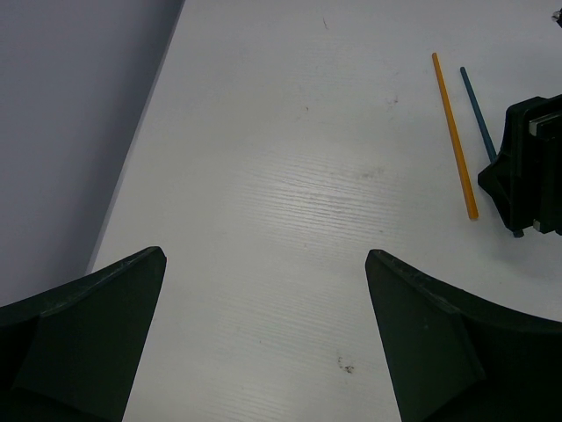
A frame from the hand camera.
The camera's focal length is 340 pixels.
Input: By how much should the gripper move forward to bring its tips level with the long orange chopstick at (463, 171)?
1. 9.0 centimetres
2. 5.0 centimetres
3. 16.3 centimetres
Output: 3
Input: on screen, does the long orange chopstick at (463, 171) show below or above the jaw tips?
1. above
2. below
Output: 1
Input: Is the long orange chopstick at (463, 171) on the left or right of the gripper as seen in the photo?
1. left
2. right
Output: 2
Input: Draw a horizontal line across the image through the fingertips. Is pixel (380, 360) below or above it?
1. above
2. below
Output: 2
